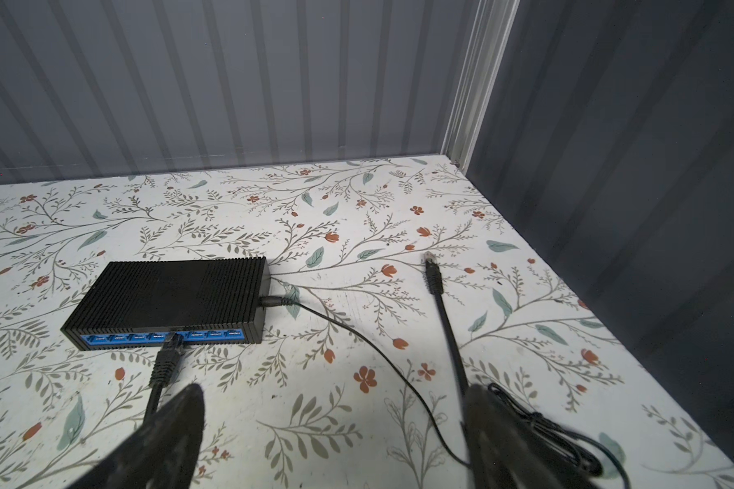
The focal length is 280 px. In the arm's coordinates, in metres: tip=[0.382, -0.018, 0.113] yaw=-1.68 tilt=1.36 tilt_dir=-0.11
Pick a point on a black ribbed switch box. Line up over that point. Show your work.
Black ribbed switch box: pixel (168, 294)
Going straight down, the gripper lands at: (329, 484)
Offset right in the image ≈ -0.129 m
Offset up in the image ≈ 0.108 m
Image right, in the arm's axes = (cos(yaw), sin(yaw)) = (cos(-1.68), sin(-1.68)) = (-0.109, -0.994)
Image up, in the arm's axes = (-sin(yaw), cos(yaw)) = (0.994, -0.109)
Move = offset right * image right + offset up * image up = -0.129 * (-0.109, -0.994) + 0.108 * (0.994, -0.109) = (0.121, 0.116) m
Goal = tip + move = (0.382, -0.018) + (0.121, 0.116) = (0.503, 0.098) m
Length of the move = sqrt(0.121^2 + 0.116^2) = 0.168 m
Lined up before moving (within 0.02 m)? 0.168 >= 0.02, so no
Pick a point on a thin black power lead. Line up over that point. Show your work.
Thin black power lead: pixel (338, 324)
Going straight down, the gripper lands at: (329, 484)
Offset right in the image ≈ 0.008 m
Offset up in the image ≈ 0.095 m
Image right, in the arm's axes = (cos(yaw), sin(yaw)) = (cos(-1.68), sin(-1.68)) = (-0.109, -0.994)
Image up, in the arm's axes = (-sin(yaw), cos(yaw)) = (0.994, -0.109)
Move = offset right * image right + offset up * image up = 0.008 * (-0.109, -0.994) + 0.095 * (0.994, -0.109) = (0.094, -0.018) m
Goal = tip + move = (0.382, -0.018) + (0.094, -0.018) = (0.476, -0.036) m
Length of the move = sqrt(0.094^2 + (-0.018)^2) = 0.096 m
Lined up before moving (within 0.02 m)? 0.096 >= 0.02, so no
